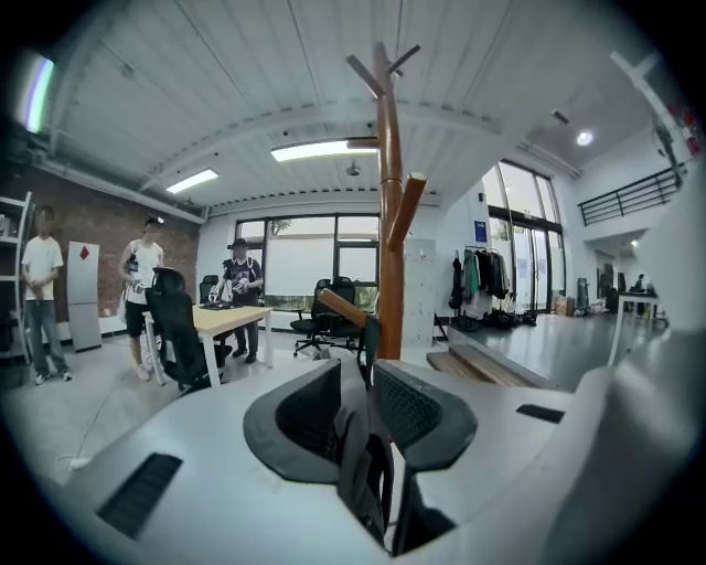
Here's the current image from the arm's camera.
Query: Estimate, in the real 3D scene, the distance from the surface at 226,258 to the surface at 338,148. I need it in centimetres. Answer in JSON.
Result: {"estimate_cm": 353}
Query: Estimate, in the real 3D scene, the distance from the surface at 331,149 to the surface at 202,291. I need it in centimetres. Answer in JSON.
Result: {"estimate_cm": 335}
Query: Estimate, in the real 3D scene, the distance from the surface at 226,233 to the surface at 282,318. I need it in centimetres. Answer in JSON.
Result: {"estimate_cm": 253}
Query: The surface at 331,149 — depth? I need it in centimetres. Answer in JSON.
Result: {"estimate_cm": 151}
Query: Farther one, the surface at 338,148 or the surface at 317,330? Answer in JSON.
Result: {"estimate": "surface at 317,330"}
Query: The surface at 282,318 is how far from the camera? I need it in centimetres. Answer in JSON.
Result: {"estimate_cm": 321}
